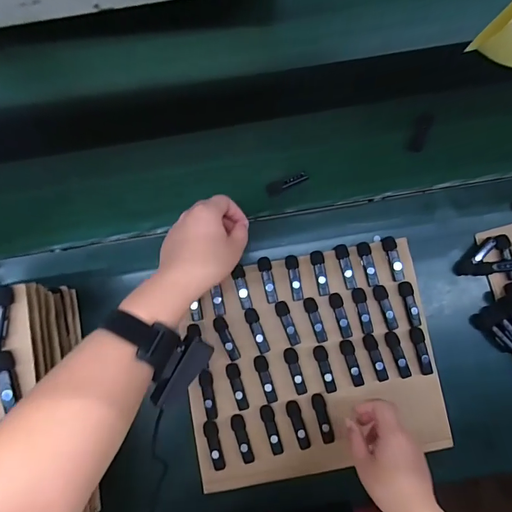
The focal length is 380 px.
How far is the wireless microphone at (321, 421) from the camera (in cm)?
52.3
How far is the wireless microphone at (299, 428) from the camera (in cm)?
52.1
